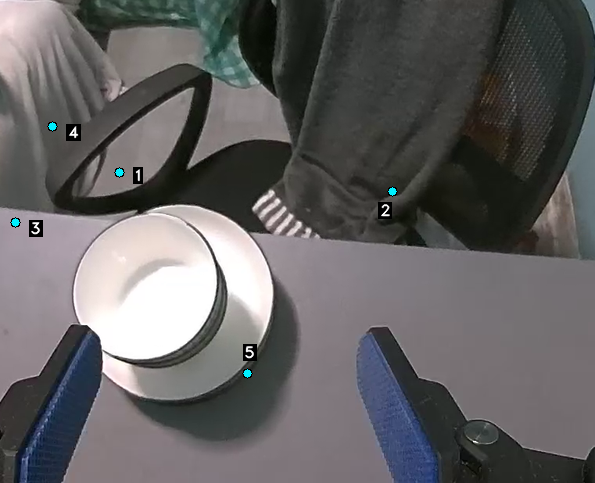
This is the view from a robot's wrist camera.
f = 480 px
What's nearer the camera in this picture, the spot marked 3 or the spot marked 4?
The spot marked 3.
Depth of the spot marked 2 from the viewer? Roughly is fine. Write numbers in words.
Fifty-nine centimetres.
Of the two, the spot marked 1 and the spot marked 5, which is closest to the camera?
The spot marked 5.
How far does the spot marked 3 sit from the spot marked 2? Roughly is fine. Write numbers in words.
Forty-four centimetres.
